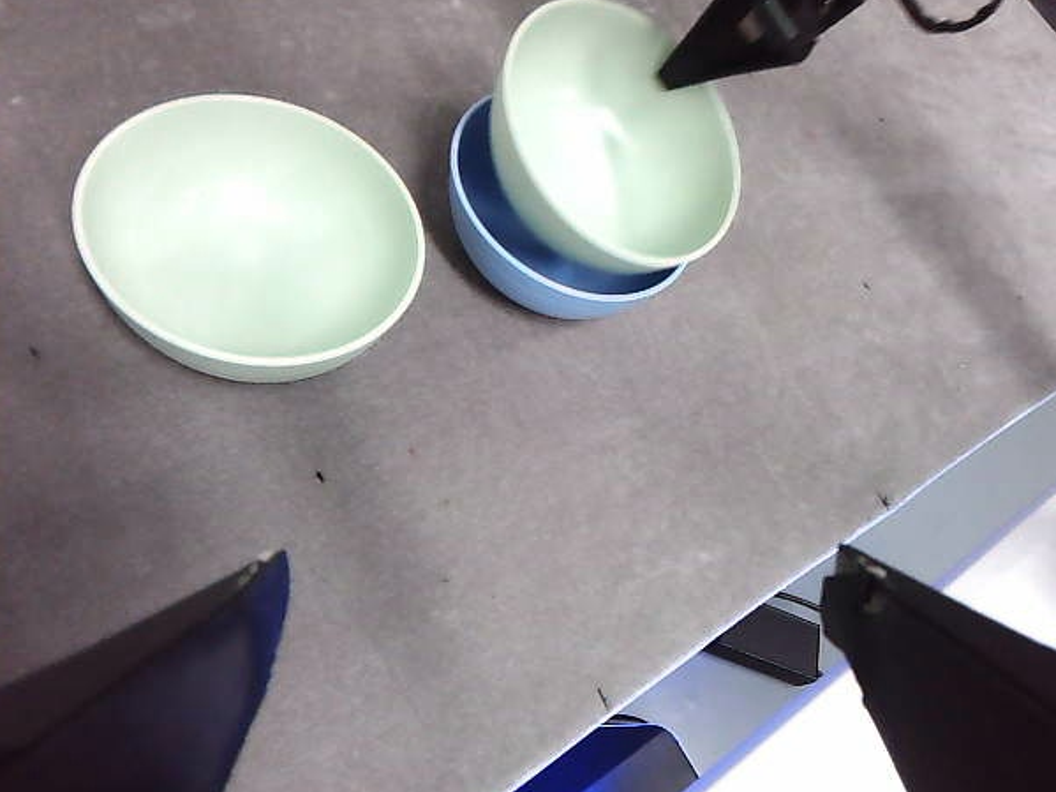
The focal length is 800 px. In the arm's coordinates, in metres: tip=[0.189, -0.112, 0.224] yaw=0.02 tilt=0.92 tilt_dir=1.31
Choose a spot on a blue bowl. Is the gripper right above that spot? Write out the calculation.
Blue bowl: at (557, 288)
Going straight down, the gripper lands at: (369, 742)
Offset right in the picture ≈ 0.059 m
Offset up in the picture ≈ 0.198 m
Picture right, in the arm's axes = (cos(yaw), sin(yaw)) = (cos(0.02), sin(0.02)) = (1.000, 0.020)
Picture up, in the arm's axes = (-sin(yaw), cos(yaw)) = (-0.020, 1.000)
Move = offset right · picture right + offset up · picture up = 0.059 · (1.000, 0.020) + 0.198 · (-0.020, 1.000) = (0.055, 0.199) m
New position = tip + move = (0.189, -0.112) + (0.055, 0.199) = (0.244, 0.087) m
Length of the move = √(0.055² + 0.199²) = 0.206 m
Lined up (within 0.02 m)? 0.206 ≥ 0.02, so no
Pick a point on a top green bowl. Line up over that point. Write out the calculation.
Top green bowl: at (616, 166)
Going straight down, the gripper lands at: (369, 742)
Offset right in the picture ≈ 0.101 m
Offset up in the picture ≈ 0.310 m
Picture right, in the arm's axes = (cos(yaw), sin(yaw)) = (cos(0.02), sin(0.02)) = (1.000, 0.020)
Picture up, in the arm's axes = (-sin(yaw), cos(yaw)) = (-0.020, 1.000)
Move = offset right · picture right + offset up · picture up = 0.101 · (1.000, 0.020) + 0.310 · (-0.020, 1.000) = (0.095, 0.312) m
New position = tip + move = (0.189, -0.112) + (0.095, 0.312) = (0.284, 0.200) m
Length of the move = √(0.095² + 0.312²) = 0.326 m
Lined up before the move (within 0.02 m)? 0.326 ≥ 0.02, so no
